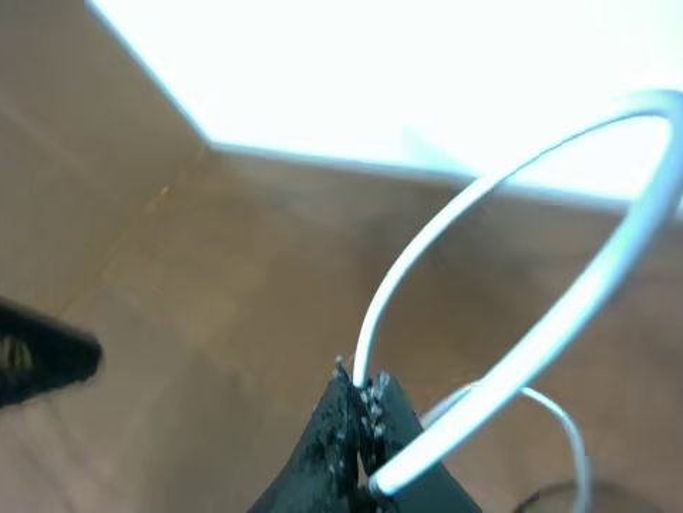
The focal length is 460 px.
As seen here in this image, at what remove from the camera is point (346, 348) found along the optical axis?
51.4 centimetres

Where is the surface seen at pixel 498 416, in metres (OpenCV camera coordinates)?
(0.137, 0.140, 0.399)

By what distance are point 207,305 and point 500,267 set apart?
407 millimetres

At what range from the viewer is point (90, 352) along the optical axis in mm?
195

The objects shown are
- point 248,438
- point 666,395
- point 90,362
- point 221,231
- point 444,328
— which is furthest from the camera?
point 221,231

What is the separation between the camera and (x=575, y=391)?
382mm

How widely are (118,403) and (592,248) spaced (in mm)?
615

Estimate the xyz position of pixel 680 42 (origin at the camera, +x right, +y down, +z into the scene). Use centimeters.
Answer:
(23.9, -15.1, 31.5)

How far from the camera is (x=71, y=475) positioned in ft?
1.955

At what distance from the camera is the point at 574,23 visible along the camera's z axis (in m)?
0.347

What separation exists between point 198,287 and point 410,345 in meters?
0.366

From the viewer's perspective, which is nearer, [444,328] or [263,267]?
[444,328]

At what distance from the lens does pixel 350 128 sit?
64.5 cm

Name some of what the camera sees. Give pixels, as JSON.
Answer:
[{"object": "white cable", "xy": [613, 242]}]

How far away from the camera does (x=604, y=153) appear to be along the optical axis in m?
0.430

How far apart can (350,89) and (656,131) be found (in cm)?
33.6

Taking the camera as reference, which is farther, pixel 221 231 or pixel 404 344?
pixel 221 231

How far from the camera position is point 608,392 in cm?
37.0
